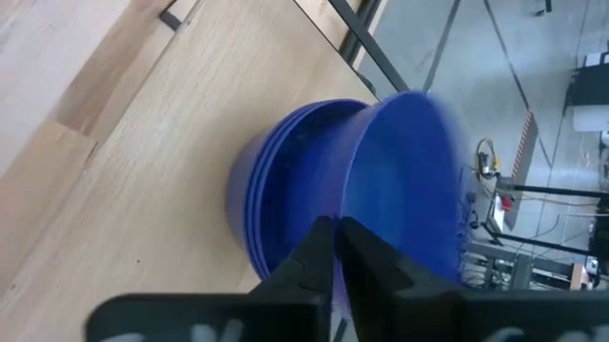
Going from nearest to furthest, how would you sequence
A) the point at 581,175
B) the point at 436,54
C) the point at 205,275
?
the point at 205,275
the point at 436,54
the point at 581,175

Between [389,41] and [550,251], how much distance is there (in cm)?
277.6

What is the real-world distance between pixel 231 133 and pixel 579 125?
575.4cm

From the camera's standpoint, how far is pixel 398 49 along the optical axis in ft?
6.146

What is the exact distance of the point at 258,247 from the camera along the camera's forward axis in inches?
5.24

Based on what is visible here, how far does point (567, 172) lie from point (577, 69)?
1477mm

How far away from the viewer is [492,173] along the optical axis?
116.88 inches

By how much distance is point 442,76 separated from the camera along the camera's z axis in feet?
7.378

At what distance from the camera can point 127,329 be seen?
0.036 meters

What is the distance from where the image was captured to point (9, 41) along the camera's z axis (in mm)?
223

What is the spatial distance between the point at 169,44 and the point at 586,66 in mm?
5789

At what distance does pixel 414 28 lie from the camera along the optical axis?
1976mm

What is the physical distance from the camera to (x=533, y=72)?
3427 mm

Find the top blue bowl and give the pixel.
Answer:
[404,180]

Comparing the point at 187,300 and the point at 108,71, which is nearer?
the point at 187,300

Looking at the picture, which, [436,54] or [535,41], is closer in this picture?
[436,54]

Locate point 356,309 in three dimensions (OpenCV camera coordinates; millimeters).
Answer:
(14, 37, 83)

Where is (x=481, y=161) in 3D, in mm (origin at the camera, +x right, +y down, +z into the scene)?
(1612, -101, 2815)
